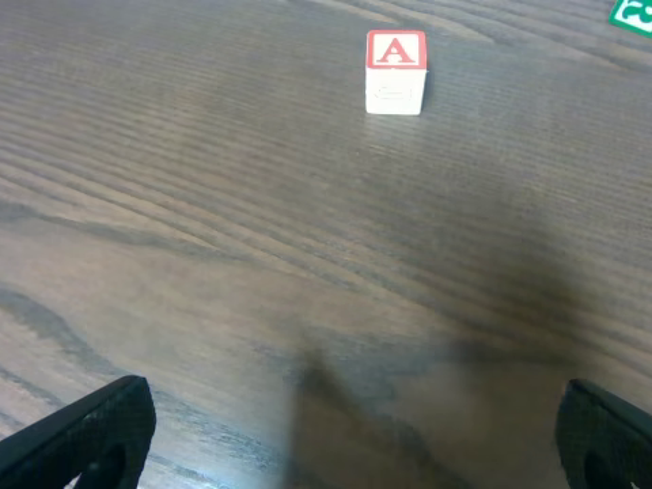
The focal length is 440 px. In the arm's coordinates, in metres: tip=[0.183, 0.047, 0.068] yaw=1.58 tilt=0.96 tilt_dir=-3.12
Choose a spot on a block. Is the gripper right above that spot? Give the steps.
Block: at (394, 46)
Spot straight below the gripper: (351, 438)
Gap right in the image ≈ 0.022 m
Gap up in the image ≈ 0.179 m
Image right, in the arm's axes = (cos(yaw), sin(yaw)) = (cos(1.58), sin(1.58)) = (-0.009, 1.000)
Image up, in the arm's axes = (-sin(yaw), cos(yaw)) = (-1.000, -0.009)
Move = gap right × image right + gap up × image up = 0.022 × (-0.009, 1.000) + 0.179 × (-1.000, -0.009) = (-0.179, 0.020) m
Target = tip + move = (0.183, 0.047) + (-0.179, 0.020) = (0.004, 0.067) m
Distance to move = √((-0.179)² + 0.020²) = 0.180 m
Lined up (within 0.02 m)? 0.180 ≥ 0.02, so no
